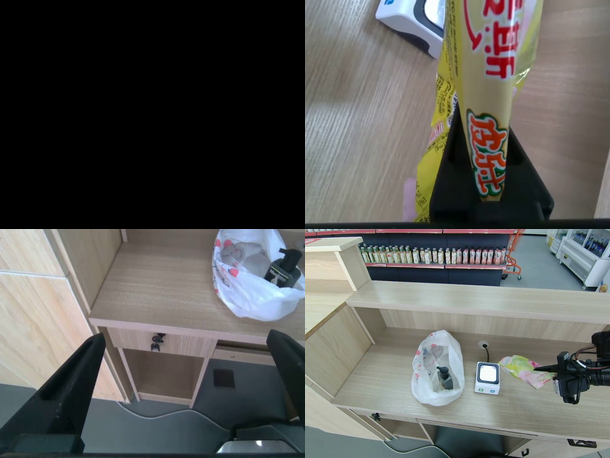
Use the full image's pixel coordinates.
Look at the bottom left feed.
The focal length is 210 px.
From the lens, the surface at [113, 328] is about 55 cm away.
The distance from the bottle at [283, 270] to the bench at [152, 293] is 30 cm.
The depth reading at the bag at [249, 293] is 44 cm.
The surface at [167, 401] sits 108 cm from the camera.
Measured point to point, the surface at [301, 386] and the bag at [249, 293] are 40 cm apart.
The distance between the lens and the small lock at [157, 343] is 56 cm.
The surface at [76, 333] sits 57 cm from the camera.
